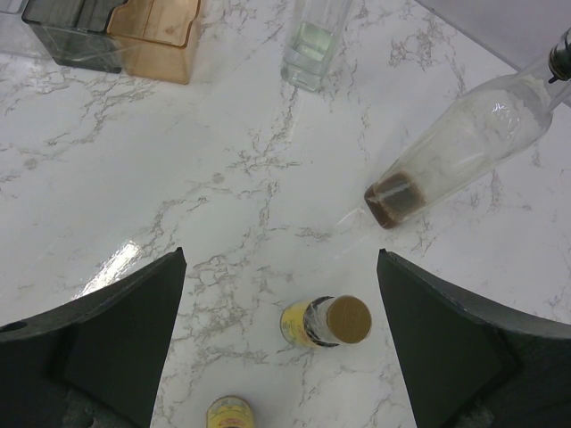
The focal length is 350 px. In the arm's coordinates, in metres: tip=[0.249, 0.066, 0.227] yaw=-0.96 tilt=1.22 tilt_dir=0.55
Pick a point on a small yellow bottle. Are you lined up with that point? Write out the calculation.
Small yellow bottle: pixel (228, 412)
Where the gripper would land if lowered straight down: (246, 309)
Gap right in the image ≈ -0.015 m
Gap up in the image ≈ -0.082 m
Image right, in the arm's axes = (cos(yaw), sin(yaw)) = (cos(-0.96), sin(-0.96)) = (0.574, -0.819)
Image up, in the arm's axes = (-sin(yaw), cos(yaw)) = (0.819, 0.574)
Move = gap right × image right + gap up × image up = -0.015 × (0.574, -0.819) + (-0.082) × (0.819, 0.574) = (-0.076, -0.035) m
Target = tip + move = (0.249, 0.066) + (-0.076, -0.035) = (0.173, 0.031) m
Length of the move = √((-0.076)² + (-0.035)²) = 0.084 m
Lined up (within 0.02 m)? 0.084 ≥ 0.02, so no
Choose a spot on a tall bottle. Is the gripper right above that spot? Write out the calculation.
Tall bottle: pixel (502, 116)
Where the gripper would land if lowered straight down: (246, 309)
Gap right in the image ≈ 0.149 m
Gap up in the image ≈ 0.105 m
Image right, in the arm's axes = (cos(yaw), sin(yaw)) = (cos(-0.96), sin(-0.96)) = (0.574, -0.819)
Image up, in the arm's axes = (-sin(yaw), cos(yaw)) = (0.819, 0.574)
Move = gap right × image right + gap up × image up = 0.149 × (0.574, -0.819) + 0.105 × (0.819, 0.574) = (0.172, -0.062) m
Target = tip + move = (0.249, 0.066) + (0.172, -0.062) = (0.421, 0.004) m
Length of the move = √(0.172² + (-0.062)²) = 0.183 m
Lined up (within 0.02 m)? 0.183 ≥ 0.02, so no
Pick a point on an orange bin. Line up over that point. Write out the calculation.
Orange bin: pixel (165, 27)
Where the gripper would land if lowered straight down: (246, 309)
Gap right in the image ≈ -0.116 m
Gap up in the image ≈ 0.346 m
Image right, in the arm's axes = (cos(yaw), sin(yaw)) = (cos(-0.96), sin(-0.96)) = (0.574, -0.819)
Image up, in the arm's axes = (-sin(yaw), cos(yaw)) = (0.819, 0.574)
Move = gap right × image right + gap up × image up = -0.116 × (0.574, -0.819) + 0.346 × (0.819, 0.574) = (0.217, 0.294) m
Target = tip + move = (0.249, 0.066) + (0.217, 0.294) = (0.466, 0.360) m
Length of the move = √(0.217² + 0.294²) = 0.365 m
Lined up already (within 0.02 m)? 0.365 ≥ 0.02, so no
